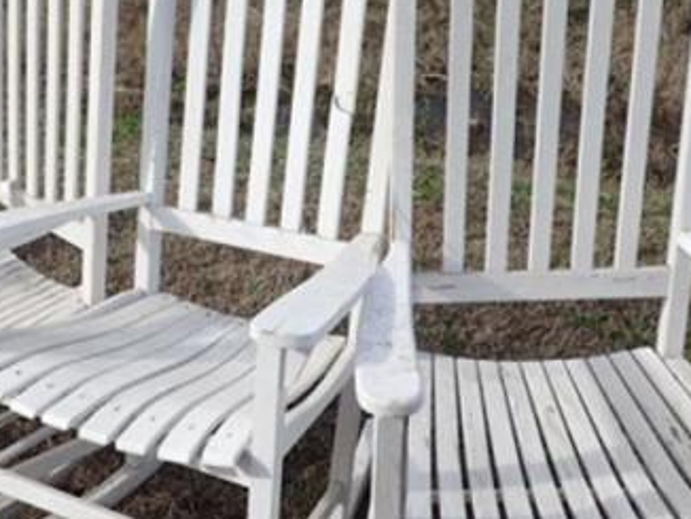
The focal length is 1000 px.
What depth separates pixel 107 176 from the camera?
2.14m

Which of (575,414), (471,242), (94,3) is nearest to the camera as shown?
(575,414)

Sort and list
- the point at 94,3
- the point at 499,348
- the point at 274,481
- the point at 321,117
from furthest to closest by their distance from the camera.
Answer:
the point at 321,117
the point at 499,348
the point at 94,3
the point at 274,481

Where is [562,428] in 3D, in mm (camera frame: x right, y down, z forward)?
(359, 284, 1703)

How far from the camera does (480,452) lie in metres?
1.63

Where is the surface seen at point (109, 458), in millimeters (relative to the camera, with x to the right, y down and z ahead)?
(-562, 474, 2327)

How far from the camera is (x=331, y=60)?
559 cm

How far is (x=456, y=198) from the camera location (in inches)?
76.6

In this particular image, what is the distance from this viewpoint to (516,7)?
6.23ft

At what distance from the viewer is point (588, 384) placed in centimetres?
186

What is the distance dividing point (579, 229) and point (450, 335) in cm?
95

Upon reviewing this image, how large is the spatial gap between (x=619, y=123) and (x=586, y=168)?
3.13m

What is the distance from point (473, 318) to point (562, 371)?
3.50ft

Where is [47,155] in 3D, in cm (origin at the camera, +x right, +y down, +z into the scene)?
(-67, -23, 222)

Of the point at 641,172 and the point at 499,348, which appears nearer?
the point at 641,172

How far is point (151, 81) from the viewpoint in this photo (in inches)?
82.6

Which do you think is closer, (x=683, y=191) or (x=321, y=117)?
(x=683, y=191)

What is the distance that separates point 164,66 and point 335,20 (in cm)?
413

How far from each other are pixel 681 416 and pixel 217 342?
2.70ft

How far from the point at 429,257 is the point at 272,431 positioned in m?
1.99

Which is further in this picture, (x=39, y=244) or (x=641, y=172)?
(x=39, y=244)

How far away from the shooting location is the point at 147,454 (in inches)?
55.8

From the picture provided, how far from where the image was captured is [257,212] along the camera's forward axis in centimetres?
206
